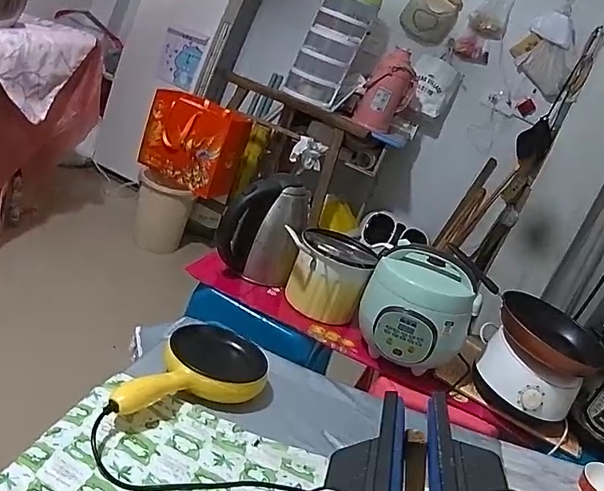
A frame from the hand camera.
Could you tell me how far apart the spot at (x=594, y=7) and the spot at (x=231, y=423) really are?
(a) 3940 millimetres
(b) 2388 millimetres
b
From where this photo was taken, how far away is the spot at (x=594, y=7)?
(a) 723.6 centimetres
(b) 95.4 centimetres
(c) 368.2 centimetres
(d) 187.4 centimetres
d
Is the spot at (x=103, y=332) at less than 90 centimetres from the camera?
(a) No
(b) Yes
a
